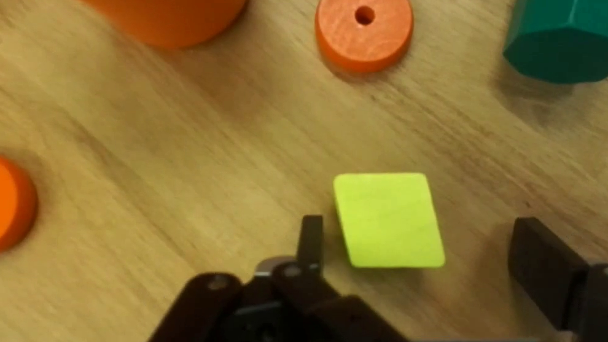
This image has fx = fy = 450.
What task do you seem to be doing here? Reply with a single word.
Grasping
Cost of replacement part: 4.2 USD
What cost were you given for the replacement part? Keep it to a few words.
4.2 USD
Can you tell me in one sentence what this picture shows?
A yellow-green block sits between the dark fingers of a gripper on a wood-grained surface, with several orange rounded pieces and a dark green faceted block around it.
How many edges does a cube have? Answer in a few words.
Twelve edges
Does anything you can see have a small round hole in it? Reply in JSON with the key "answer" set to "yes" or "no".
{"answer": "yes"}
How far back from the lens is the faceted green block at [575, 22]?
I'd say 13.5 cm.
